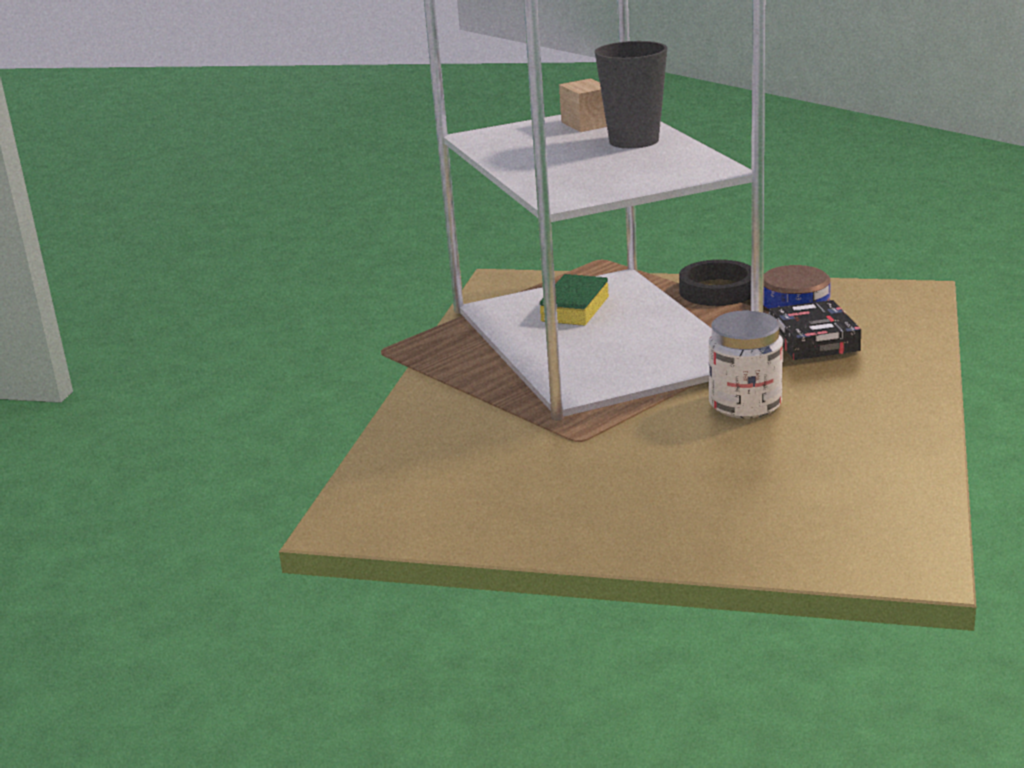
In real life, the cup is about 0.4 feet long.
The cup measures 0.2 feet across.
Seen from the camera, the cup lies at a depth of 5.2 feet.
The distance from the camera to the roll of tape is 5.8 feet.
